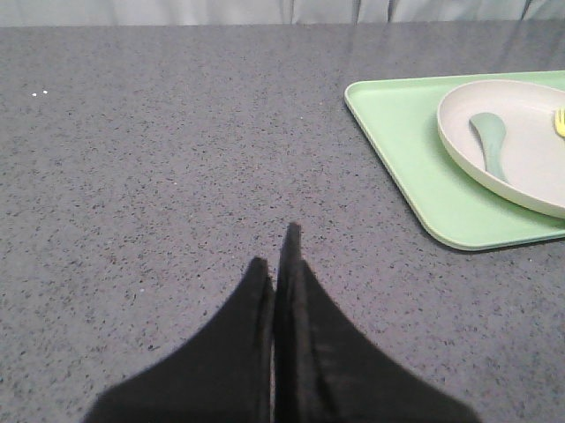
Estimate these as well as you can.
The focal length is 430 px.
**What is the distance between the camera and the surface at (13,186) in millimetres? Digits only.**
381

**Need depth of the surface at (81,21) from the camera. Measure in millimetres. Digits only.**
622

**Next, the distance between the surface at (400,360) and the surface at (13,186). Measure in millimetres. Digits only.**
346

**Please compute the straight-line distance between the surface at (281,117) and the surface at (271,355). Measure in millimetres. Digits only.**
410

**Which sits further from the lens, the surface at (270,268) or the surface at (400,360)?**
surface at (270,268)

**does the surface at (338,334) exceed 50 mm in distance from the camera
Yes or no?**
Yes

